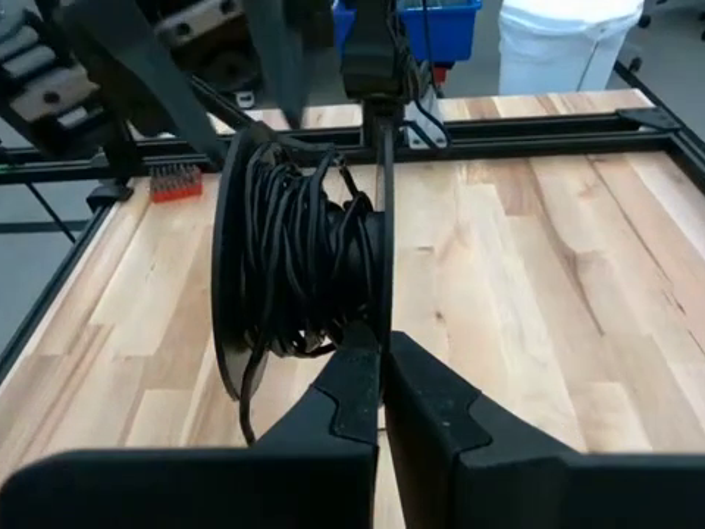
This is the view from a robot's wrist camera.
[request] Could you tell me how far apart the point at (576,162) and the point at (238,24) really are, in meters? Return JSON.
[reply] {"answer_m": 0.530}
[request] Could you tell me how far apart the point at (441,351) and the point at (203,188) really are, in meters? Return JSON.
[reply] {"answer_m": 0.385}
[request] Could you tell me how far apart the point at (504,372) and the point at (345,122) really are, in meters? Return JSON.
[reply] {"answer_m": 0.471}
